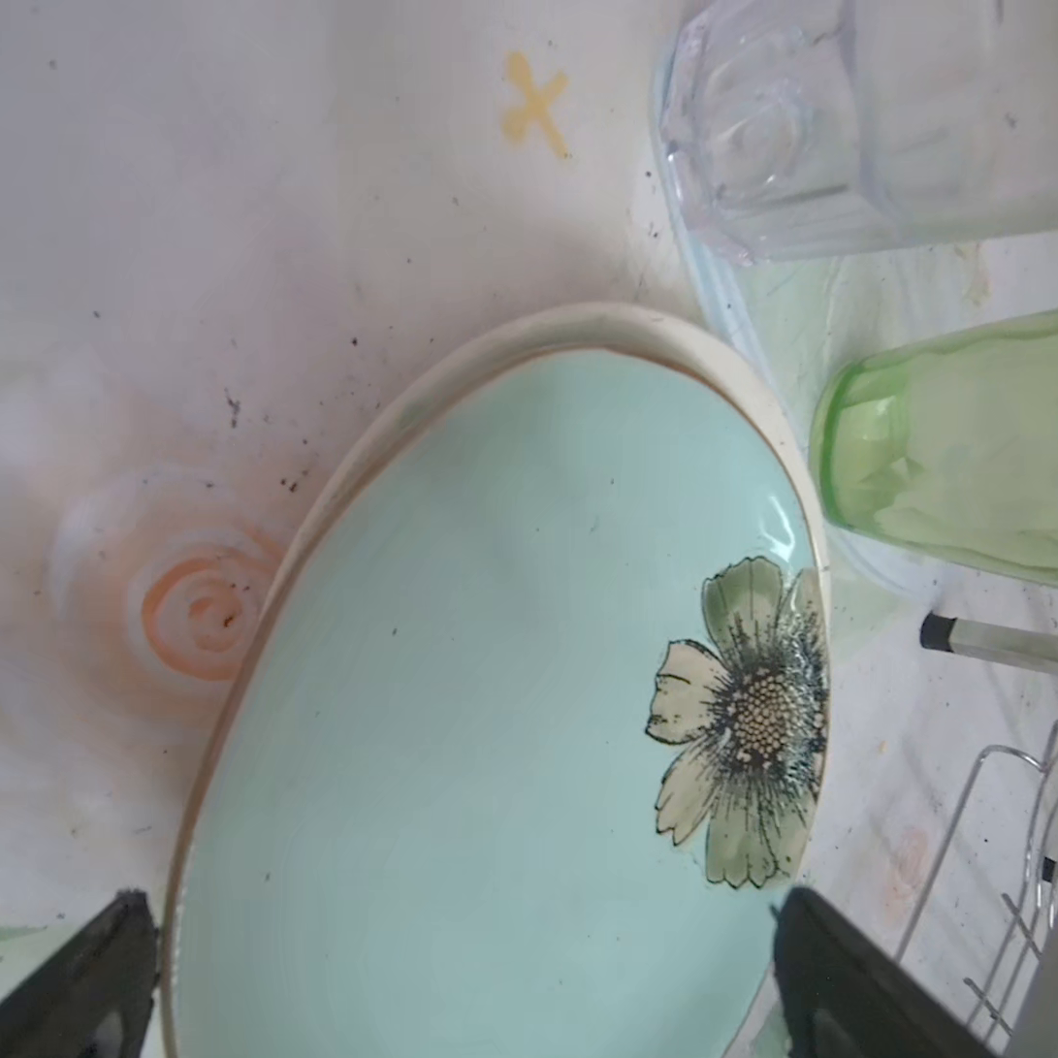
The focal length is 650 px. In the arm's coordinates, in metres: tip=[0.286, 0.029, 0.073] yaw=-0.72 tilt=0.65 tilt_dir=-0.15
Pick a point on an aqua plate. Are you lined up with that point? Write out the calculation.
Aqua plate: pixel (508, 785)
Spot straight below the gripper: (308, 768)
Offset right in the image ≈ 0.045 m
Offset up in the image ≈ -0.010 m
Image right, in the arm's axes = (cos(yaw), sin(yaw)) = (cos(-0.72), sin(-0.72)) = (0.752, -0.659)
Image up, in the arm's axes = (-sin(yaw), cos(yaw)) = (0.659, 0.752)
Move = offset right × image right + offset up × image up = 0.045 × (0.752, -0.659) + (-0.010) × (0.659, 0.752) = (0.027, -0.037) m
New position = tip + move = (0.286, 0.029) + (0.027, -0.037) = (0.313, -0.008) m
Length of the move = √(0.027² + (-0.037)²) = 0.046 m
Lined up (within 0.02 m)? 0.046 ≥ 0.02, so no
